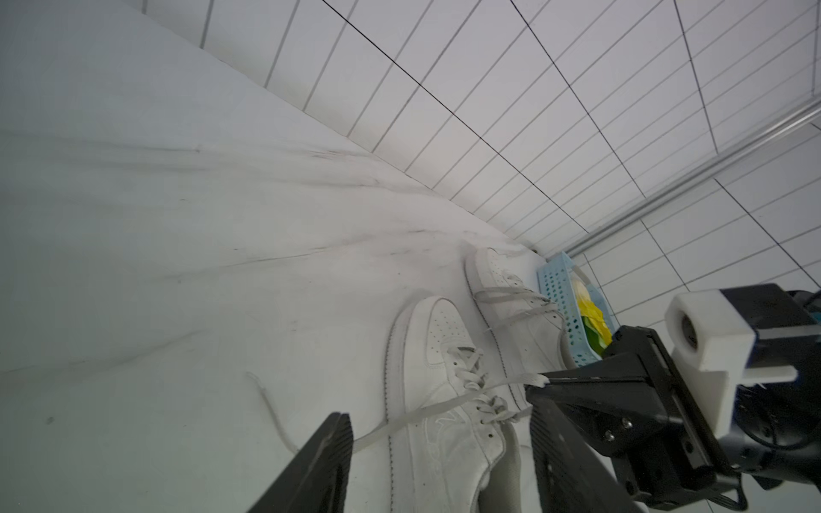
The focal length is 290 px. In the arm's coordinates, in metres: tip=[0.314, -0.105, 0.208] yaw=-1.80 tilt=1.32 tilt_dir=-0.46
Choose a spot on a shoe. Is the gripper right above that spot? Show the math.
Shoe: at (523, 317)
Spot straight below the gripper: (240, 487)
Error right in the image ≈ 0.295 m
Error up in the image ≈ 0.211 m
Image right, in the arm's axes = (cos(yaw), sin(yaw)) = (cos(-1.80), sin(-1.80)) = (-0.227, -0.974)
Image up, in the arm's axes = (-sin(yaw), cos(yaw)) = (0.974, -0.227)
Move = error right × image right + error up × image up = 0.295 × (-0.227, -0.974) + 0.211 × (0.974, -0.227) = (0.139, -0.335) m
New position = tip + move = (0.314, -0.105) + (0.139, -0.335) = (0.453, -0.440) m
Distance to move = √(0.139² + (-0.335)²) = 0.363 m
Lined up (within 0.02 m)? 0.363 ≥ 0.02, so no
